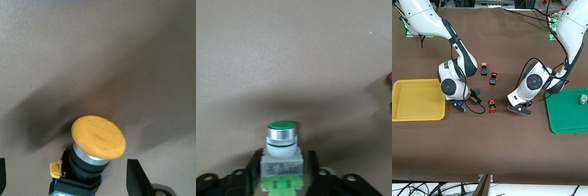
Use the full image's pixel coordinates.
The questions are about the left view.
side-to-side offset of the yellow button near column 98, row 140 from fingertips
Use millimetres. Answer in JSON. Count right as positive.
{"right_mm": 21}
